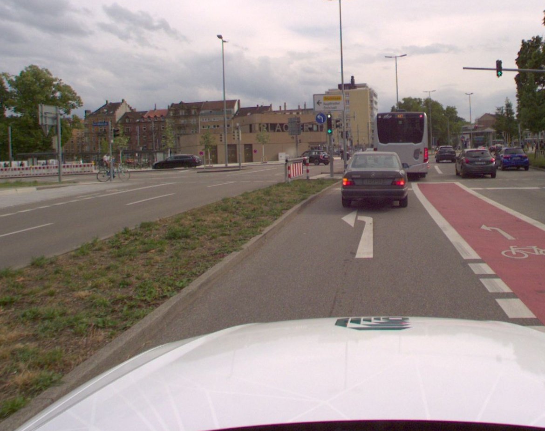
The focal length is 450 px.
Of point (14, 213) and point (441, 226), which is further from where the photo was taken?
point (14, 213)

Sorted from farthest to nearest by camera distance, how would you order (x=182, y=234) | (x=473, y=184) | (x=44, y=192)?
(x=44, y=192)
(x=473, y=184)
(x=182, y=234)

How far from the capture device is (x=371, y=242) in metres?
7.22

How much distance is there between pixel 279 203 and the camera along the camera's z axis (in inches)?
476

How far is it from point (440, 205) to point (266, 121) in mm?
62782

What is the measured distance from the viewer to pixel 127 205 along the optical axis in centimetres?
1444

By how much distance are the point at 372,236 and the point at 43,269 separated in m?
4.61

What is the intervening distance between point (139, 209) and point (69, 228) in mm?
2810

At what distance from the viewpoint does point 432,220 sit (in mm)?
8958

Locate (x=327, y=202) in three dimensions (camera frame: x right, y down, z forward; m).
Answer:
(1.59, -0.36, 12.73)

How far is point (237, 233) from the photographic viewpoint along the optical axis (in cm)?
803

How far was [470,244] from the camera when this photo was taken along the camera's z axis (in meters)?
6.61

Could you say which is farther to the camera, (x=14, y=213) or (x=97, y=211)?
(x=14, y=213)

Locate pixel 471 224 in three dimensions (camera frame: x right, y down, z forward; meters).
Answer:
(3.87, 0.20, 8.32)

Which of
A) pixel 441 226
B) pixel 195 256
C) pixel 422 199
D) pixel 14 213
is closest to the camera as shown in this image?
pixel 195 256

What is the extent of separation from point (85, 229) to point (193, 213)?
2038mm

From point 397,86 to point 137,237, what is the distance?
47.6m

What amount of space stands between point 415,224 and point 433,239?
1625 mm

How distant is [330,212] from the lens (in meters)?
10.7

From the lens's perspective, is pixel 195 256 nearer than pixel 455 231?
Yes

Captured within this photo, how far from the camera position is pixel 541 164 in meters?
26.0

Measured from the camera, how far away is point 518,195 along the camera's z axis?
41.7 feet

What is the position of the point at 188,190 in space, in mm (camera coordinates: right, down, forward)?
(-3079, -1045, 18611)
